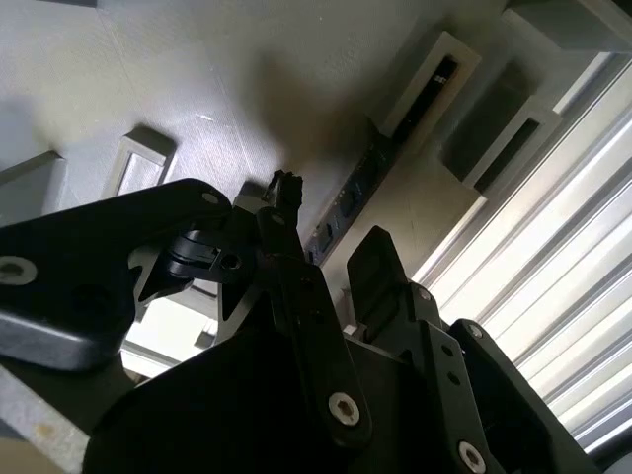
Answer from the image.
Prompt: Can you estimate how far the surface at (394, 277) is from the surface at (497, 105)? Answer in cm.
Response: 7.6 cm

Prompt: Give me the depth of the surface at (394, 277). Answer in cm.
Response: 12.2 cm

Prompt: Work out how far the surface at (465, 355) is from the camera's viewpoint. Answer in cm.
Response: 10.3 cm

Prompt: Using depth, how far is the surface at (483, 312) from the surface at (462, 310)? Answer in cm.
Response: 1.1 cm

